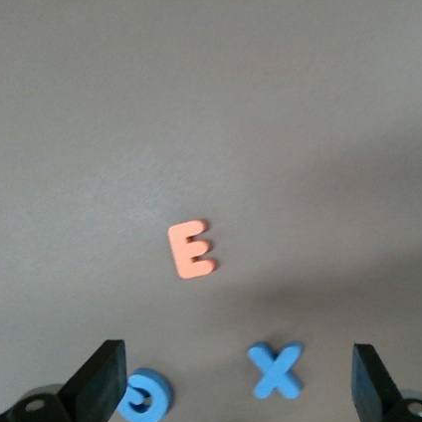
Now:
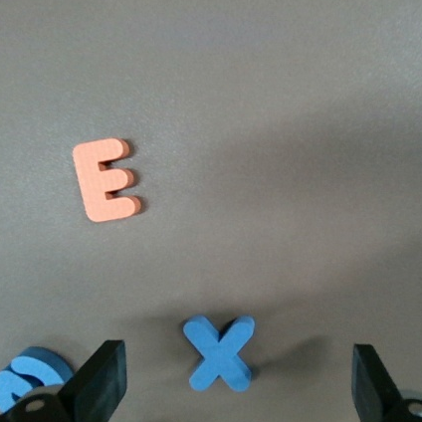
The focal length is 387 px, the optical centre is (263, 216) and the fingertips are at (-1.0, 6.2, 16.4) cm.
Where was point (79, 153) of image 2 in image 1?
[172, 232]
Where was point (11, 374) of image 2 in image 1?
[128, 388]
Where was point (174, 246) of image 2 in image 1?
[240, 292]
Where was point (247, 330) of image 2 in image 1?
[295, 352]
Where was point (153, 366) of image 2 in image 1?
[227, 381]
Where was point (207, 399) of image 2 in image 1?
[267, 405]
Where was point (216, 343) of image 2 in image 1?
[272, 363]
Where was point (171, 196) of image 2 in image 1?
[236, 255]
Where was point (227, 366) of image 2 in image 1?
[281, 380]
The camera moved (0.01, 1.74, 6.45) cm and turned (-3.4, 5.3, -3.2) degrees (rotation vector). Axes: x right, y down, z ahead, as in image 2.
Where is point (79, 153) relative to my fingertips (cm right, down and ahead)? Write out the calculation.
In image 1: (172, 232)
Lens distortion: small
Without the rotation = (172, 232) rotated by (3.4, -5.3, 3.2) degrees = (133, 203)
Disparity in x = 133 - 79 = 54 px
Pixels from centre = 133 - 263 = -130 px
Depth = (focal length · move right - pixels from centre · move ahead) / disparity = (387 · 0.01 - (-130) · 6.45) / 54 = (3.87 - (-838.5)) / 54 = 842.37 / 54 = 15.6 cm
Right of the camera = (x - centre x) · depth / focal length = (79 - 263) · 15.6 / 387 = -7.4 cm
Down from the camera = (y - centre y) · depth / focal length = (153 - 216) · 15.6 / 387 = -2.5 cm
From the fingertips = (right, down, depth) - fingertips = (-7.4, -2.5, 15.6) - (-1.0, 6.2, 16.4) = (-6.4, -8.7, -0.8) cm
If I closed now, would that point be between the fingertips? no
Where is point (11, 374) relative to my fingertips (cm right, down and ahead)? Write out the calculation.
In image 1: (128, 388)
Lens distortion: small
Without the rotation = (128, 388) rotated by (3.4, -5.3, 3.2) degrees = (81, 358)
Disparity in x = 81 - 11 = 70 px
Pixels from centre = 81 - 263 = -182 px
Depth = (focal length · move right - pixels from centre · move ahead) / disparity = (387 · 0.01 - (-182) · 6.45) / 70 = (3.87 - (-1173.9)) / 70 = 1177.77 / 70 = 16.8 cm
Right of the camera ≈ -11.1 cm
Down from the camera ≈ 6.9 cm
From the fingertips = (right, down, depth) - fingertips = (-11.1, 6.9, 16.8) - (-1.0, 6.2, 16.4) = (-10.1, 0.7, 0.4) cm
If I closed now, would that point be between the fingertips? no
